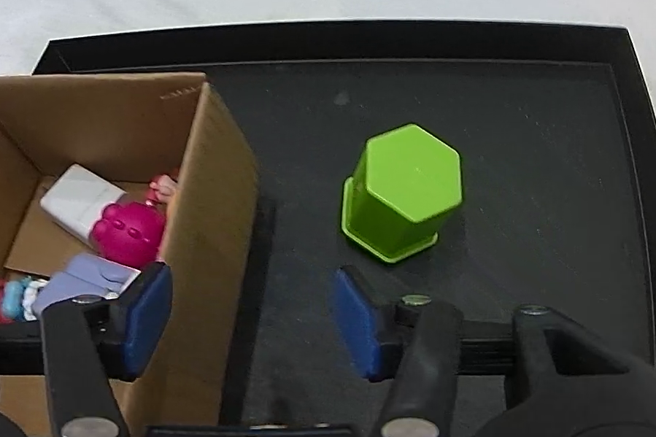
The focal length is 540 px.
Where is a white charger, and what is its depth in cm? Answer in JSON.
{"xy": [80, 208], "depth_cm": 29.8}
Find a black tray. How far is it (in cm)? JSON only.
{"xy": [528, 117], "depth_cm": 30.4}
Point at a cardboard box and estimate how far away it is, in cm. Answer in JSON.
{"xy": [214, 190], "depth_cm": 23.4}
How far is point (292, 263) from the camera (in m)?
0.290
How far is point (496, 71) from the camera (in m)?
0.326
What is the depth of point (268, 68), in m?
0.369
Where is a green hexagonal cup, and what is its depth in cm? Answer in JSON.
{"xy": [404, 192], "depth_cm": 23.9}
